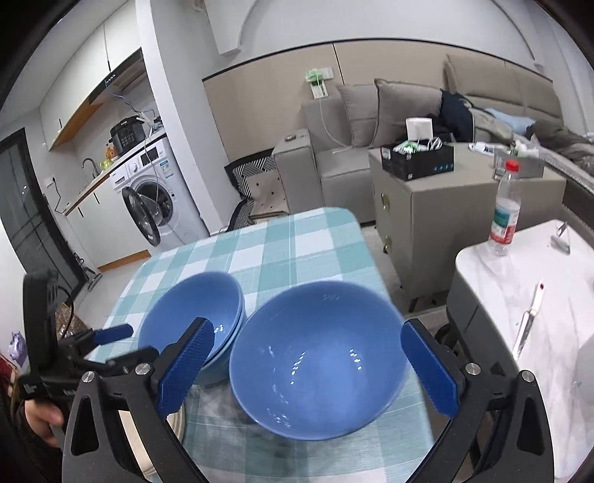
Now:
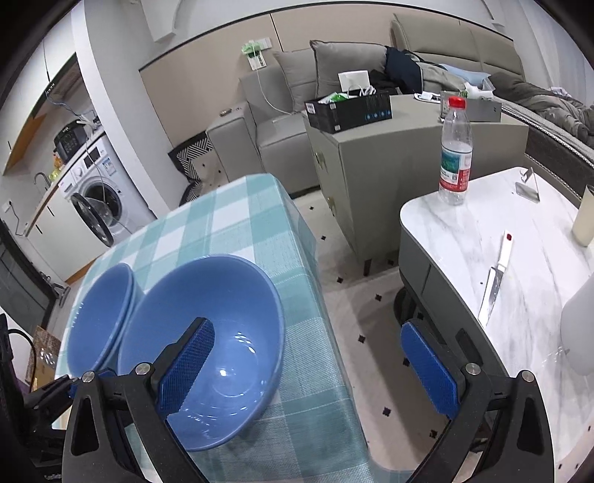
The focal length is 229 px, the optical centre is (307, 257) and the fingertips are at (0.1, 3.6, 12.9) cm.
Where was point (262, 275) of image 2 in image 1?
[389, 306]
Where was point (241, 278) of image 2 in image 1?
[364, 304]
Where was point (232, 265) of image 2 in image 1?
[355, 292]
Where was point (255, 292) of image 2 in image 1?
[377, 318]
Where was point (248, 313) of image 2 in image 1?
[364, 335]
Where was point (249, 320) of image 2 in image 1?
[365, 341]
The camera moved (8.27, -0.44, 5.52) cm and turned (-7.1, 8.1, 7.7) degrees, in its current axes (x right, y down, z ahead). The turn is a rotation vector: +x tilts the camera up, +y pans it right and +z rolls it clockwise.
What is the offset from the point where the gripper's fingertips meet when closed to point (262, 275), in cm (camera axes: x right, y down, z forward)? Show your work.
Same point in image 1: (389, 306)
Lens distortion: small
Without the rotation = (389, 306) rotated by (7.1, -8.1, -7.7) degrees = (357, 267)
Shift in x = 357 - 262 = 95 px
Pixels from centre = 357 - 307 = 50 px
Depth = (focal length × move right - pixels from centre × move ahead) / shift = (229 × 8.27 - 50 × 5.52) / 95 = (1893.83 - 276) / 95 = 1617.83 / 95 = 17.0 cm
Right of the camera = (x - centre x) × depth / focal length = (262 - 307) × 17.0 / 229 = -3.3 cm
Down from the camera = (y - centre y) × depth / focal length = (275 - 257) × 17.0 / 229 = 1.3 cm
Offset = (right, down, depth) - fingertips = (-3.3, 1.3, 17.0) - (0.1, 3.6, 12.9) = (-3.4, -2.3, 4.1) cm
Between the fingers? no
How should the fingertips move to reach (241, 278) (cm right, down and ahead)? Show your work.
Same point in image 1: (364, 304)
Lens distortion: small
Without the rotation = (364, 304) rotated by (7.1, -8.1, -7.7) degrees = (334, 269)
Shift in x = 334 - 241 = 93 px
Pixels from centre = 334 - 307 = 27 px
Depth = (focal length × move right - pixels from centre × move ahead) / shift = (229 × 8.27 - 27 × 5.52) / 93 = (1893.83 - 149.04) / 93 = 1744.79 / 93 = 18.8 cm
Right of the camera ≈ -5.6 cm
Down from the camera ≈ 1.7 cm
Offset = (right, down, depth) - fingertips = (-5.6, 1.7, 18.8) - (0.1, 3.6, 12.9) = (-5.7, -1.9, 5.9) cm
Between the fingers? no
